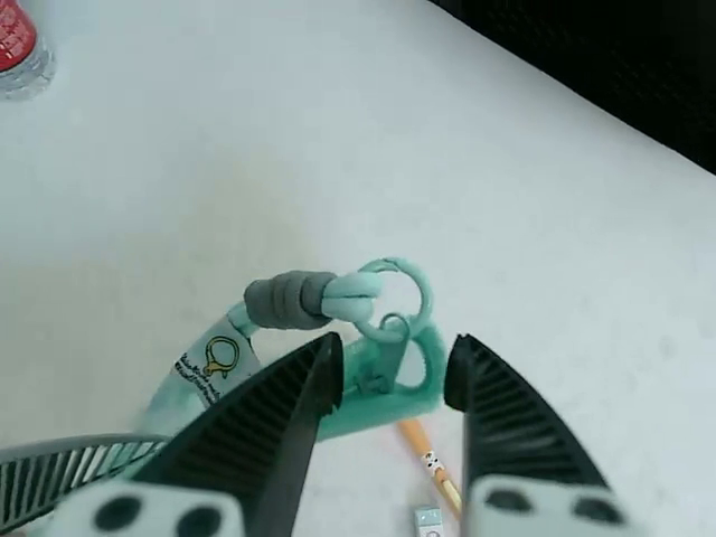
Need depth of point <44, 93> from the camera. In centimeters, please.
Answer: about 39.3 centimeters
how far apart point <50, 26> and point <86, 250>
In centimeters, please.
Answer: about 20.3 centimeters
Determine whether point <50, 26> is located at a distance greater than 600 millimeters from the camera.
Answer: no
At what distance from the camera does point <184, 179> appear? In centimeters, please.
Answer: about 37.3 centimeters
